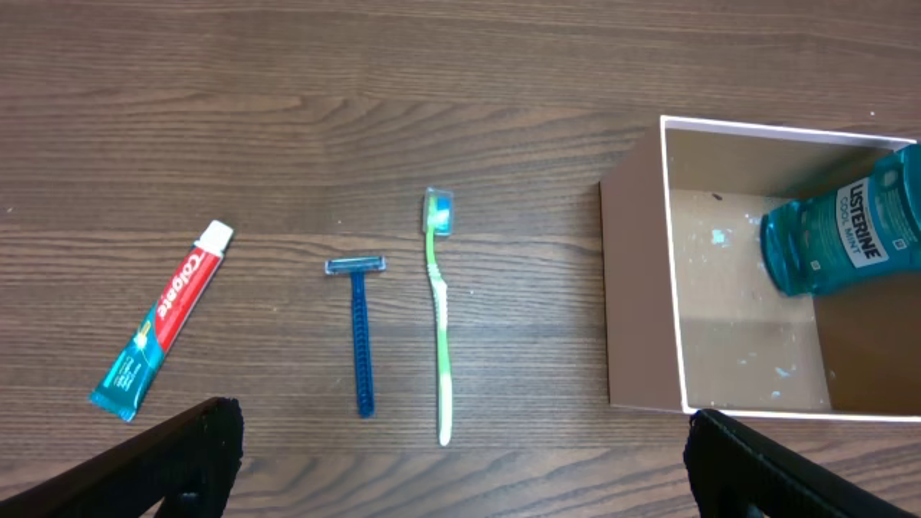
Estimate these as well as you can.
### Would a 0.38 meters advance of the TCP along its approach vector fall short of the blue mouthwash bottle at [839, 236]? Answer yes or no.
no

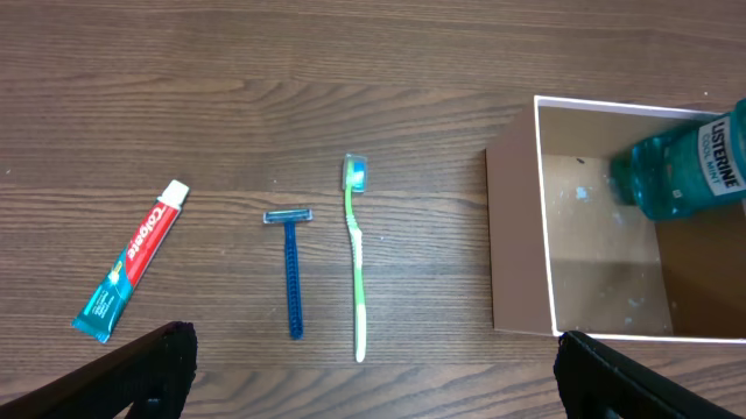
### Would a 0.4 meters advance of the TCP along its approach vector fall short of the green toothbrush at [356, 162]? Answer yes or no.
no

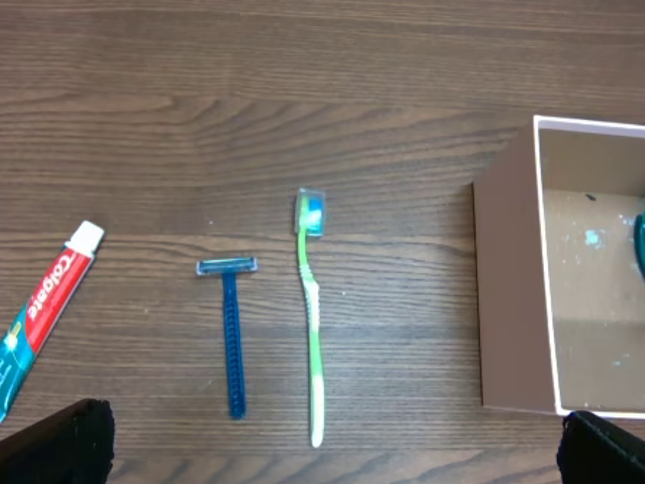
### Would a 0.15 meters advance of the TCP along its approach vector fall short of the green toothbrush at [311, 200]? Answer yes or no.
yes

